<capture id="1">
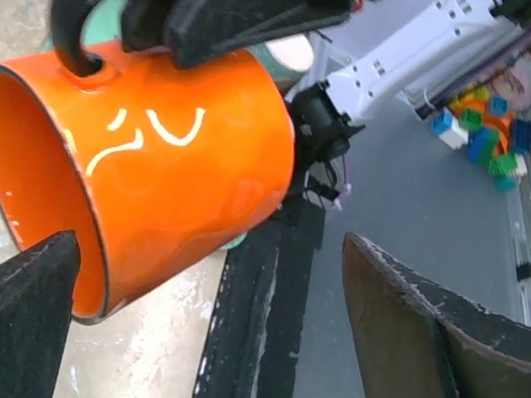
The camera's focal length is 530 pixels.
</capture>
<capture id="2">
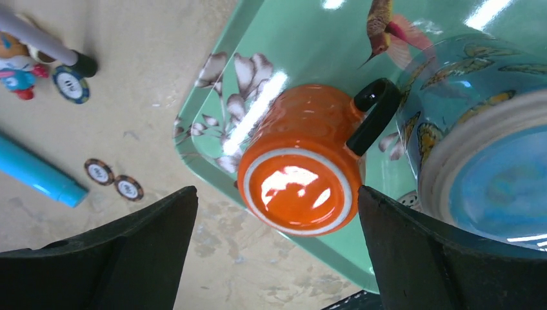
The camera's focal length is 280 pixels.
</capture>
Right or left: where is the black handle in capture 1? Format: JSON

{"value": "left"}

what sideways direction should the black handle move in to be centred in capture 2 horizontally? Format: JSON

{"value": "left"}

